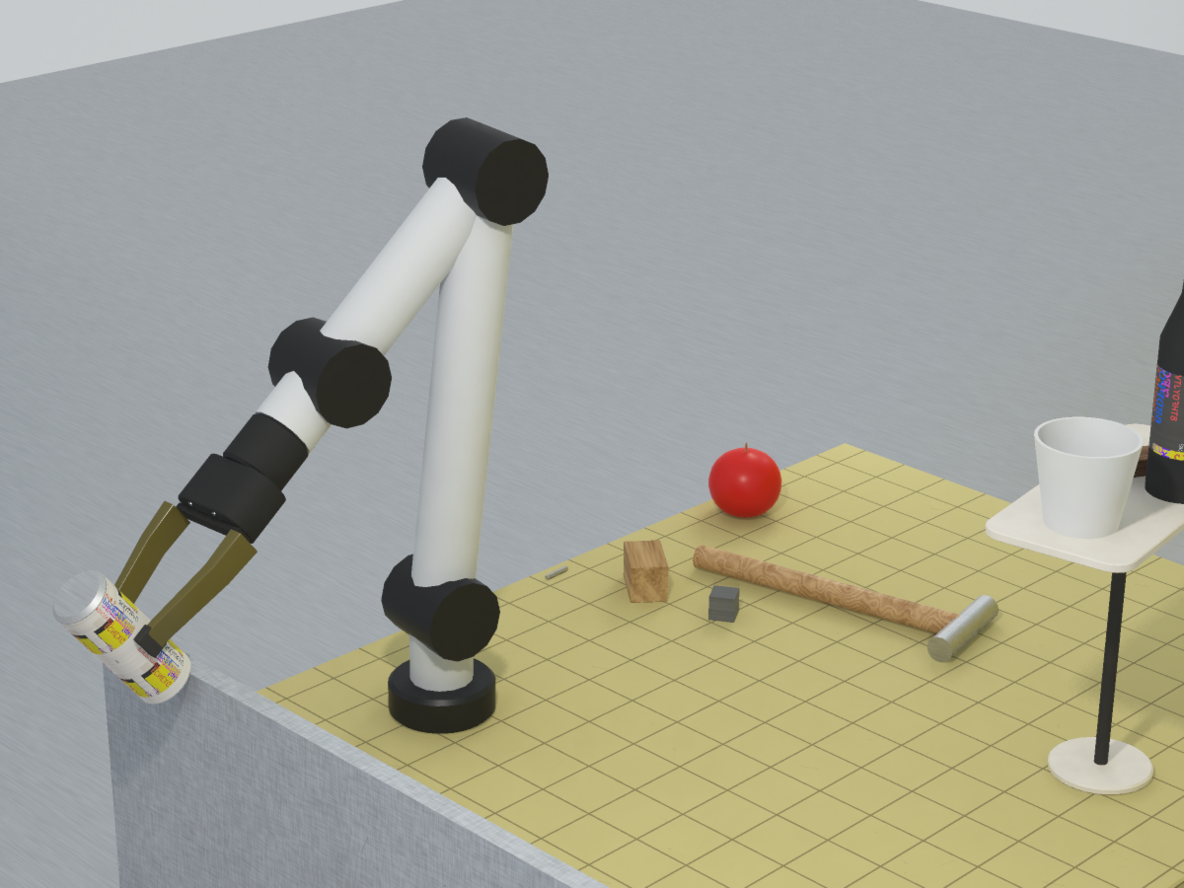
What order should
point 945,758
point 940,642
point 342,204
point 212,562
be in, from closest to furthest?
point 212,562 → point 945,758 → point 940,642 → point 342,204

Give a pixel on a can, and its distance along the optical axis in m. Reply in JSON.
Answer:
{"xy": [114, 636], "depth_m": 2.084}

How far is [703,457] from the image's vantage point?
4.64 metres

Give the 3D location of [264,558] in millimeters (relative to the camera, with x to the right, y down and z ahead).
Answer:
(-550, 193, 4226)

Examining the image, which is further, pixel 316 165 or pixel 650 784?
pixel 316 165

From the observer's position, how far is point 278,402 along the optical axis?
217.4 centimetres

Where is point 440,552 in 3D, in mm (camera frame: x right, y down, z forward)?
(-137, 98, 2272)

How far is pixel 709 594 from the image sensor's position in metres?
2.53

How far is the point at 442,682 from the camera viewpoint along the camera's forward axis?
2318mm

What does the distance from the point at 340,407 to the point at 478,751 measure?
0.35 meters

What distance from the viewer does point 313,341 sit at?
2.19m

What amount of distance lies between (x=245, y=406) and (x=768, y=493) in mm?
2295

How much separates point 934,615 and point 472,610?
49.7 cm

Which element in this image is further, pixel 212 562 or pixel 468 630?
pixel 468 630

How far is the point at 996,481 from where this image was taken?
14.919ft

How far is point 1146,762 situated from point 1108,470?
0.36 m

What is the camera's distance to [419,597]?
2.29m

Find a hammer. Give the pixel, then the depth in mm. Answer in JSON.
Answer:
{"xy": [857, 599], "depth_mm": 2539}

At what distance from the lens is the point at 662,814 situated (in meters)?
2.19
